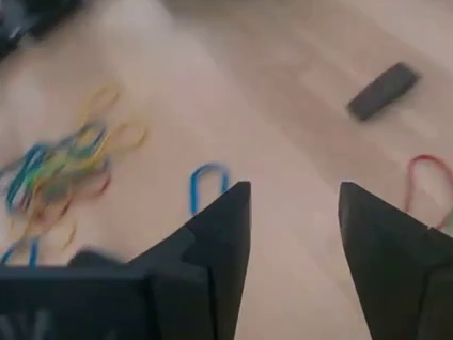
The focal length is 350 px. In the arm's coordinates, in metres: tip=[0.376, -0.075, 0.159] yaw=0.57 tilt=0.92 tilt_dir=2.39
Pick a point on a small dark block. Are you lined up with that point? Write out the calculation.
Small dark block: at (397, 79)
Going straight down, the gripper lands at: (349, 282)
Gap right in the picture ≈ 0.059 m
Gap up in the picture ≈ 0.151 m
Picture right, in the arm's axes = (cos(yaw), sin(yaw)) = (cos(0.57), sin(0.57)) = (0.842, 0.540)
Picture up, in the arm's axes = (-sin(yaw), cos(yaw)) = (-0.540, 0.842)
Move = gap right × picture right + gap up × picture up = 0.059 × (0.842, 0.540) + 0.151 × (-0.540, 0.842) = (-0.032, 0.159) m
Goal = tip + move = (0.376, -0.075) + (-0.032, 0.159) = (0.344, 0.084) m
Length of the move = √((-0.032)² + 0.159²) = 0.162 m
Lined up (within 0.02 m)? 0.162 ≥ 0.02, so no
